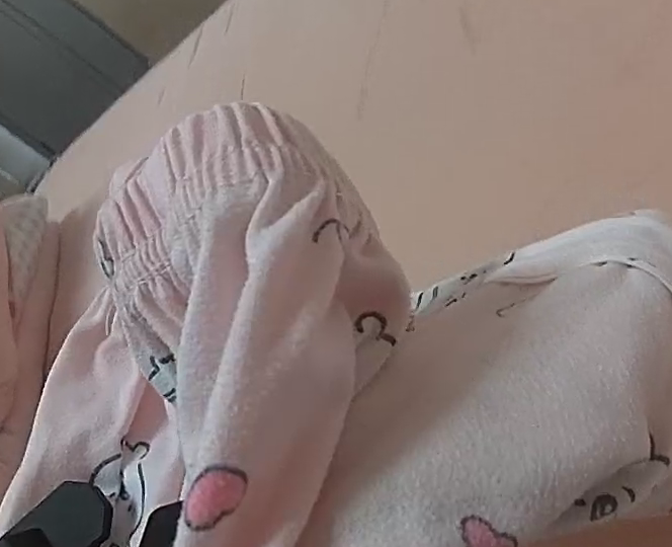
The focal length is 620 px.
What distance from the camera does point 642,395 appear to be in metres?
0.09

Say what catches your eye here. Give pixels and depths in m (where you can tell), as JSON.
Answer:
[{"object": "sheet", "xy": [588, 12], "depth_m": 0.417}, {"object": "waistband", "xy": [224, 164]}]

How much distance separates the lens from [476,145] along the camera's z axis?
43.3 centimetres

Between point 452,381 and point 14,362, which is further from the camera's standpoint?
point 14,362

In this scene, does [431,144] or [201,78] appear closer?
[431,144]

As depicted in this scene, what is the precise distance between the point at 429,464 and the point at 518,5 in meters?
0.49

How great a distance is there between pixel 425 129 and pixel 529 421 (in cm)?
42.0

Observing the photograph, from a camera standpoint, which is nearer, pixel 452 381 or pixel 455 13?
pixel 452 381

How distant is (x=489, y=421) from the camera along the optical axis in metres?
0.09

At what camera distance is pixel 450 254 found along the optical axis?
397 mm

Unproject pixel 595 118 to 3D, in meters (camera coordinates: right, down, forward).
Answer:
(0.169, -0.100, 0.367)

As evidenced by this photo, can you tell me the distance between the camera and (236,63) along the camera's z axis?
83.9cm

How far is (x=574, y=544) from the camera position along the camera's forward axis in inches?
9.82

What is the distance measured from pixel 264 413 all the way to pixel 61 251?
37.23 inches

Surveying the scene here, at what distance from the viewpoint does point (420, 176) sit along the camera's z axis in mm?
457

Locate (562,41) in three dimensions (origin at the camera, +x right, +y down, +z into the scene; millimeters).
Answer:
(173, -174, 423)

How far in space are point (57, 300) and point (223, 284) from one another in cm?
83.2

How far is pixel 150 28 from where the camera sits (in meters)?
1.69
